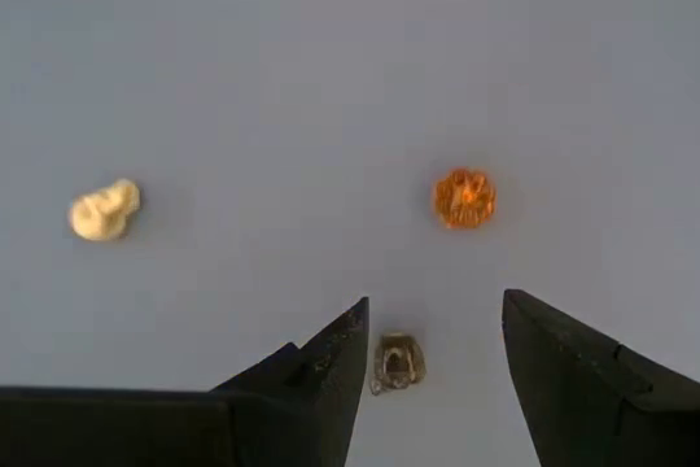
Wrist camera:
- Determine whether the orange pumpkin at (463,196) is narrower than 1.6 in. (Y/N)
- Y
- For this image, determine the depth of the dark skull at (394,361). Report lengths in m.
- ~0.151 m
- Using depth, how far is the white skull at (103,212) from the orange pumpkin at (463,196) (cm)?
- ~12.7 cm
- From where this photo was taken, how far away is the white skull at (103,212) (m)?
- ~0.144 m
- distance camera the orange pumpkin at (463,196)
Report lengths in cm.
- ~15.4 cm
